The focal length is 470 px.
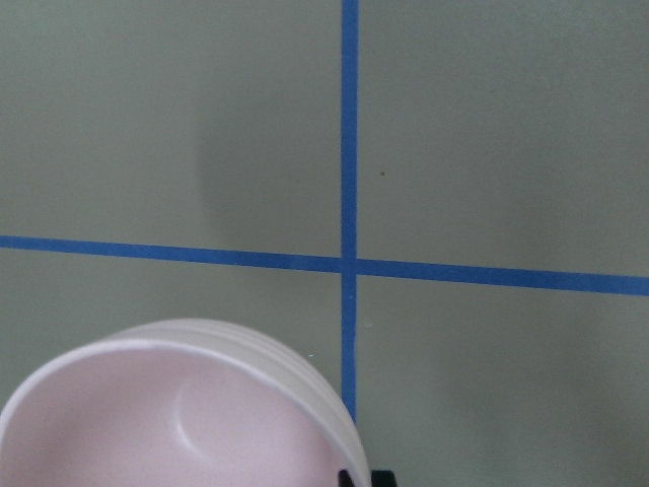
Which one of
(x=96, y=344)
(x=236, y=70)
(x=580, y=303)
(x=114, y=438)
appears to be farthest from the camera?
(x=236, y=70)

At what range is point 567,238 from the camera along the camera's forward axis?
254 mm

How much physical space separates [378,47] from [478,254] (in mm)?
132

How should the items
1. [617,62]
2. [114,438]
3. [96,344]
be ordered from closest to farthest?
[96,344]
[114,438]
[617,62]

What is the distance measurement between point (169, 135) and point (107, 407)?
0.202m

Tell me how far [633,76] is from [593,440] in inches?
7.85

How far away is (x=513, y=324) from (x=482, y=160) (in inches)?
3.76

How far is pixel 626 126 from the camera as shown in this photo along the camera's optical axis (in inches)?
9.35

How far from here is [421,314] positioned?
286 mm

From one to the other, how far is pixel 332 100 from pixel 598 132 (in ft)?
0.480

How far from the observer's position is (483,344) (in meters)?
0.277

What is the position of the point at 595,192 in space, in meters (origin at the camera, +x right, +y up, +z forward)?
(0.143, 0.026, 0.247)

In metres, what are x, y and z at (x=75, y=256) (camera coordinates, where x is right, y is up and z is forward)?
(-0.195, -0.011, 0.365)

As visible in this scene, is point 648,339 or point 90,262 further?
point 90,262

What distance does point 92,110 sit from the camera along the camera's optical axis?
13.34 inches

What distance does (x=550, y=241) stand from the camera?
25.7cm

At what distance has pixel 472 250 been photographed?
0.271 metres

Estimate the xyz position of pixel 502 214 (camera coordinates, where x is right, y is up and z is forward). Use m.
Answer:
(0.100, 0.015, 0.263)

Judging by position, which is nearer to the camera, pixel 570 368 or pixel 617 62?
pixel 617 62

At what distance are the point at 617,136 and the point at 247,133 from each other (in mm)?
211

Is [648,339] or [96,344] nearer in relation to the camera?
[96,344]

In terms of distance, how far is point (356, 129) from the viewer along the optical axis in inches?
11.06

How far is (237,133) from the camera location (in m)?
0.306
